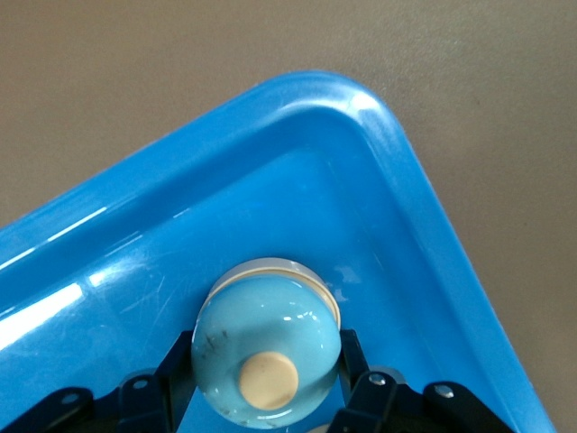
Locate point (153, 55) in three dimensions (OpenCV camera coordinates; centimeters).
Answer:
(-5.9, -7.0, 14.8)

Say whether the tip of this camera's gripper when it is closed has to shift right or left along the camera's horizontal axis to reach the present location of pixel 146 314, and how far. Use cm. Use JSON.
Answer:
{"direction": "left", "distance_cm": 5.3}

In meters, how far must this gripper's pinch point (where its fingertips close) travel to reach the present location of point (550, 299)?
0.138

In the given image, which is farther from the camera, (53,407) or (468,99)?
(468,99)

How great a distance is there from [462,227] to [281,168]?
8.9cm

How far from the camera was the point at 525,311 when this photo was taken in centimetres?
16.7

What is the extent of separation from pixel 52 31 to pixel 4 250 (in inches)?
3.71

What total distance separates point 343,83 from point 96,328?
14.5 cm

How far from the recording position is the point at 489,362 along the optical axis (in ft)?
0.441

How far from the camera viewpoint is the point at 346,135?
131 millimetres

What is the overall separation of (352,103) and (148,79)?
0.292 feet

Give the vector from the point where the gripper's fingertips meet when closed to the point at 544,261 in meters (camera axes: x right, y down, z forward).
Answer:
(0.132, -0.039, 0.002)

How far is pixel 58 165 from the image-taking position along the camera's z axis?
0.150m

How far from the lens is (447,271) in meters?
0.130

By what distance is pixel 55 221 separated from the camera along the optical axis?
0.380ft

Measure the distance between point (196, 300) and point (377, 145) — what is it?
0.101 m

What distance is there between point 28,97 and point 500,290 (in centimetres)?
22.9

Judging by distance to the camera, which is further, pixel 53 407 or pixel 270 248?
pixel 270 248

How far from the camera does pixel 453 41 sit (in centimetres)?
15.4

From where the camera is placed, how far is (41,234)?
11.6cm

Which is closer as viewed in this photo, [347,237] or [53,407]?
[53,407]

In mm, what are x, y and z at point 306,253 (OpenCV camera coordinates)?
(7, 16, 156)

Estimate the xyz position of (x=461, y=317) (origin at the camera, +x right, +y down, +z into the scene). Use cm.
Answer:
(6.5, 3.8, 13.2)

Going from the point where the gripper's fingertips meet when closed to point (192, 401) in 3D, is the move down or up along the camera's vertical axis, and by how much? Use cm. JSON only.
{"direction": "down", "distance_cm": 2.5}

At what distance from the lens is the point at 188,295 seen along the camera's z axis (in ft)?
0.508
